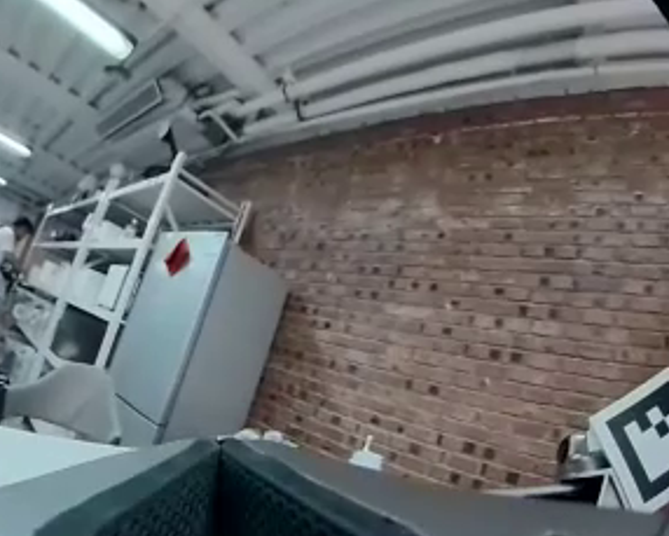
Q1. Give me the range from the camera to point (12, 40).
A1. about 6.3 ft

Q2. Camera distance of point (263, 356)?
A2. about 5.7 ft

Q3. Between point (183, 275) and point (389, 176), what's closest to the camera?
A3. point (183, 275)

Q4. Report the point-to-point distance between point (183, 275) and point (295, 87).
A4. about 4.2 ft

